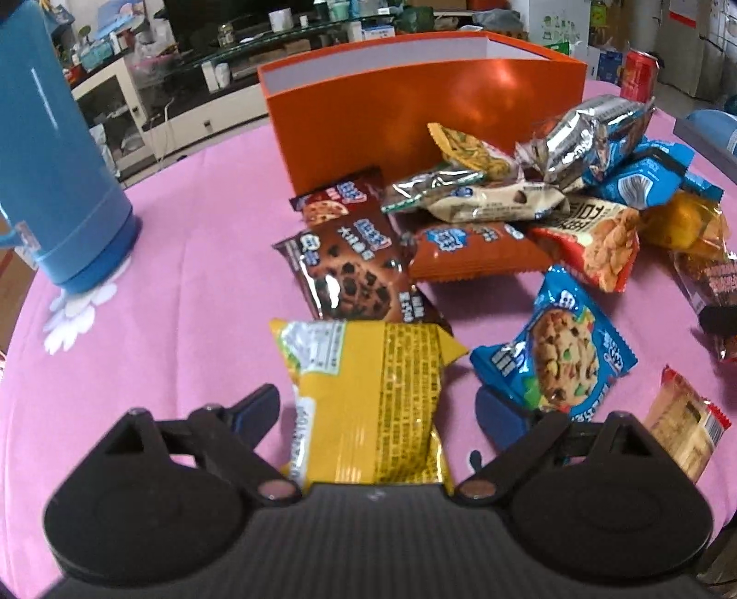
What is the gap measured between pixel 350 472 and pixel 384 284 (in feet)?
0.32

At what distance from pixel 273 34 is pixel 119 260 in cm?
140.4

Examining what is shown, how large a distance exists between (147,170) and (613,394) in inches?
68.87

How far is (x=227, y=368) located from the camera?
186 millimetres

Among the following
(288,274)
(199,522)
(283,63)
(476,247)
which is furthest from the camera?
(283,63)

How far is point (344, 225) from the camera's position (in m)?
0.20

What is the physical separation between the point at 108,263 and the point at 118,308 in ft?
0.22

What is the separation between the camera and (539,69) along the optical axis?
0.21 meters

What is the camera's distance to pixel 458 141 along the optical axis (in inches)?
9.02

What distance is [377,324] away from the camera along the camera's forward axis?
0.14 meters

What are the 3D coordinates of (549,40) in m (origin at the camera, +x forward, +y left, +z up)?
(1.313, -0.960, 1.494)

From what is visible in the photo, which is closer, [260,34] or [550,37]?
[260,34]

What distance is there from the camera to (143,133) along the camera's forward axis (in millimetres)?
1110

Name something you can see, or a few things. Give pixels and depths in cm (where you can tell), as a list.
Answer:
- small red-edged packet [682, 429]
- yellow packet [369, 401]: 11.8 cm
- blue cookie packet [558, 350]: 13.7 cm
- blue thermos [55, 152]
- open orange box [415, 115]: 22.3 cm

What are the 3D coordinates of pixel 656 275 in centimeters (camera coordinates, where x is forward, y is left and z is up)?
(19.1, -20.5, 2.3)

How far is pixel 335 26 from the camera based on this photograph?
1.17 m

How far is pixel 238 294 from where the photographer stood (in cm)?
22.1

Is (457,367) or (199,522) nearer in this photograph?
(199,522)
